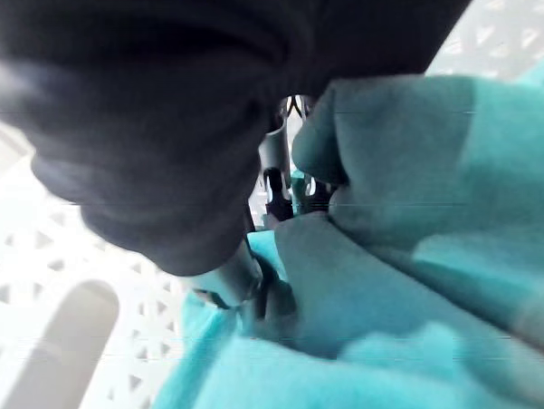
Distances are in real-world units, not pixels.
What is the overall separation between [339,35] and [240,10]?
0.029 meters

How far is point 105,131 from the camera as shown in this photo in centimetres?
5.6

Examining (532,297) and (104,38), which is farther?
(532,297)

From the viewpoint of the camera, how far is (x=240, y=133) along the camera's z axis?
0.074 metres

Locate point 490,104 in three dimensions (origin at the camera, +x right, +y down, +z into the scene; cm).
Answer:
(5.6, -2.6, 7.7)

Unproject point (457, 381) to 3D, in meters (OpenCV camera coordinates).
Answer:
(0.045, 0.043, 0.068)

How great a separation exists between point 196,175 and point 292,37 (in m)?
0.038

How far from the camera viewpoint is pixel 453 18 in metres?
0.072

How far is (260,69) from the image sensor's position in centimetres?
6.4

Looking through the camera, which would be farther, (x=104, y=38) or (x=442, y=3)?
(x=442, y=3)

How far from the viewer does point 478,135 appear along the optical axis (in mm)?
77

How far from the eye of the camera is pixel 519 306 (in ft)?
0.233

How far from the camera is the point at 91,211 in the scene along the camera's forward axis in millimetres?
78

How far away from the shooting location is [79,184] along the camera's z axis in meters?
0.071

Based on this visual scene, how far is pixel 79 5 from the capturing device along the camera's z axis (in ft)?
0.131

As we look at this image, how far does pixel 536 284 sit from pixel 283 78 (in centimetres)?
7.9

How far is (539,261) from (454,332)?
0.088 feet

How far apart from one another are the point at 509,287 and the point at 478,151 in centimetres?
3.6

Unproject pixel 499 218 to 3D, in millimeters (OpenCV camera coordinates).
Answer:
(61, 4, 78)
